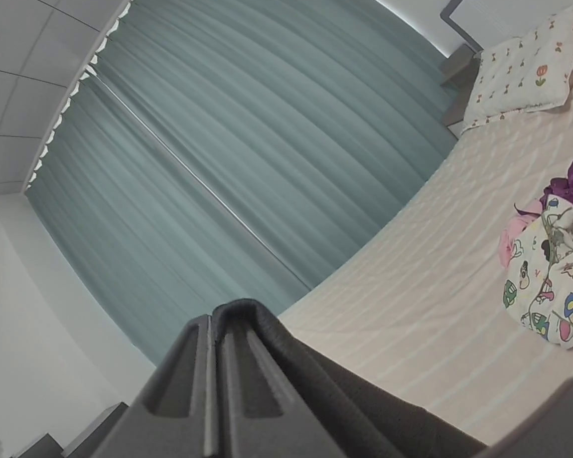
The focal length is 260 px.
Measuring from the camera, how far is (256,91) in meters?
1.523

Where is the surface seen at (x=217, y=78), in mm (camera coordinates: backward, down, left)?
(-1515, -1011, 422)

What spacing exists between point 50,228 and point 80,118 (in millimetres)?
1236

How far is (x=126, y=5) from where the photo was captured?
4.486ft

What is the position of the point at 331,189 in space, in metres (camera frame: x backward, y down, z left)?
(-1.643, -0.240, -0.283)

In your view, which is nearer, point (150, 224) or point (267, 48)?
point (267, 48)

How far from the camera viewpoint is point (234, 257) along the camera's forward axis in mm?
1810

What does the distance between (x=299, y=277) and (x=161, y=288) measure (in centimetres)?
111.5

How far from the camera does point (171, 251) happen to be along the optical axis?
6.087 ft

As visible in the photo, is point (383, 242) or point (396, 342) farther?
point (383, 242)

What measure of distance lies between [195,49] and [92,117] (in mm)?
1104

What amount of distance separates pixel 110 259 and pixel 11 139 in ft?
4.931

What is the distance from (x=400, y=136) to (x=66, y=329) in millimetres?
2909

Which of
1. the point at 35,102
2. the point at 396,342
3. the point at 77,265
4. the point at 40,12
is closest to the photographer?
the point at 396,342

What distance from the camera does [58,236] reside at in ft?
6.384

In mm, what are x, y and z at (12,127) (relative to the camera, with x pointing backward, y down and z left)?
(-1273, -813, 2308)

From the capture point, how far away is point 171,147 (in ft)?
5.424

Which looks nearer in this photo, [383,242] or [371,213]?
[383,242]

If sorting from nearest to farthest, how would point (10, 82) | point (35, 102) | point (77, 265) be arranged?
point (10, 82) → point (35, 102) → point (77, 265)

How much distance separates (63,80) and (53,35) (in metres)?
0.484

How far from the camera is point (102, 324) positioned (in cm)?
194.4

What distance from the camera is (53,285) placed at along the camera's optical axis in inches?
67.75

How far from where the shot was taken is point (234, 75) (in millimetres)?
1505
